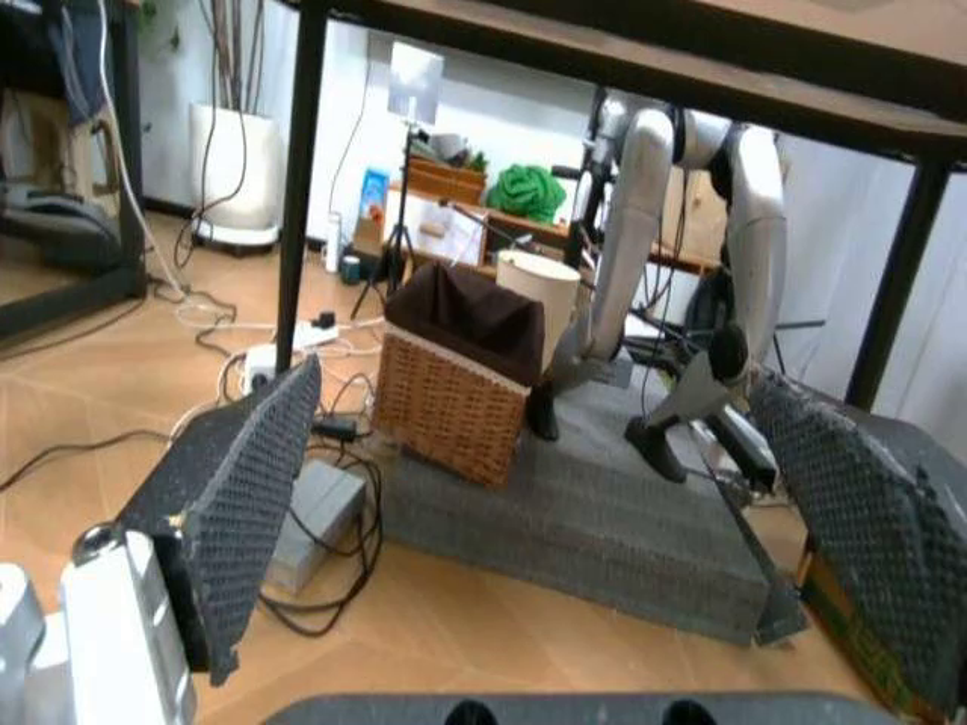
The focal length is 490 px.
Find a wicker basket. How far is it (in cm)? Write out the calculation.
Position in the image: (451, 408)
Opposite edges: (379, 377), (516, 441)
Span in the image = sqrt((516 - 379)^2 + (441 - 377)^2) = 151 px
True span ≈ 29.3 cm
Depth = focal length * true span / span in the image = 490 * 29.3 / 151 = 95.1 cm
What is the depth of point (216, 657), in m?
0.073
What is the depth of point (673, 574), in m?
0.956
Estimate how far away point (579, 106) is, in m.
2.471
